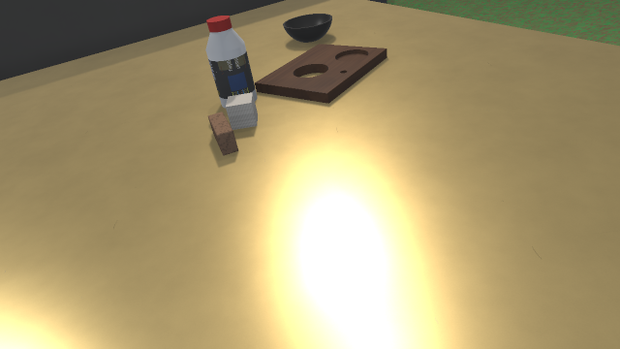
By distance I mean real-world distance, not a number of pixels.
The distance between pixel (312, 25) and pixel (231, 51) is 32.8 cm.
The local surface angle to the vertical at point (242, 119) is 0°.
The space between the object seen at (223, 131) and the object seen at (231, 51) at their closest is 6.4 cm.
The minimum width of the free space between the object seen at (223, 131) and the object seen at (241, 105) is 0.5 cm.
